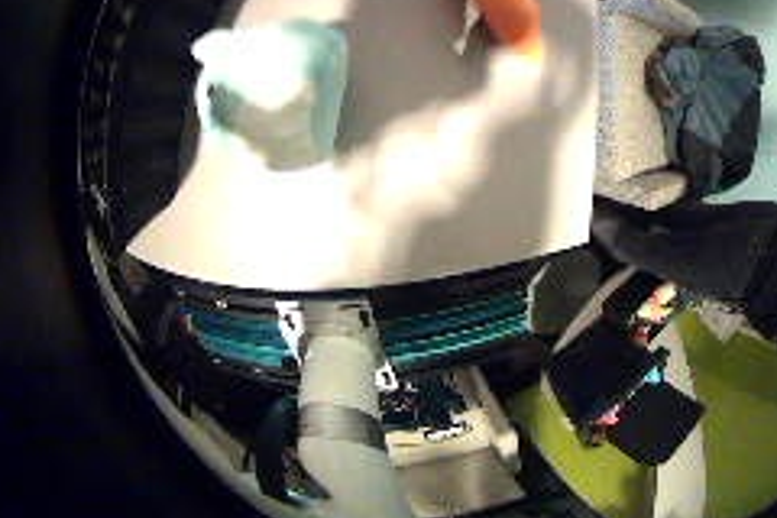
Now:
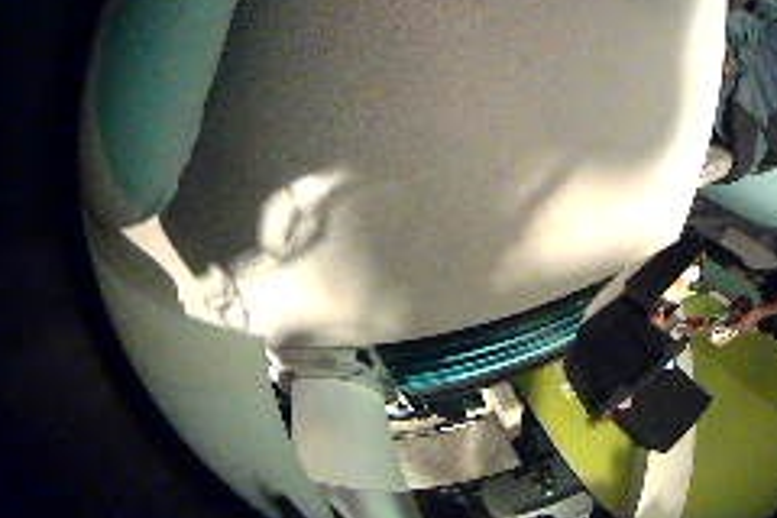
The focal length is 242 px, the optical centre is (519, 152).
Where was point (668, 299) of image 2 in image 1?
[644, 317]
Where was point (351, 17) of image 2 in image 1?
[374, 126]
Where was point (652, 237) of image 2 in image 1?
[554, 235]
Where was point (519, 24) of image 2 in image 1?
[440, 123]
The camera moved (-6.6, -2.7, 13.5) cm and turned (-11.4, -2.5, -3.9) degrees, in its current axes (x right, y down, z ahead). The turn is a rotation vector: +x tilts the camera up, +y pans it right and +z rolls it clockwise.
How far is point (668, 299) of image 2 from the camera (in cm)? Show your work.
In image 1: (644, 317)
Lens distortion: too large to triangulate
Depth: about 71.1 cm
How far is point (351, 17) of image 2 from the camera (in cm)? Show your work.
In image 1: (374, 126)
Lens distortion: too large to triangulate
Depth: about 6.5 cm
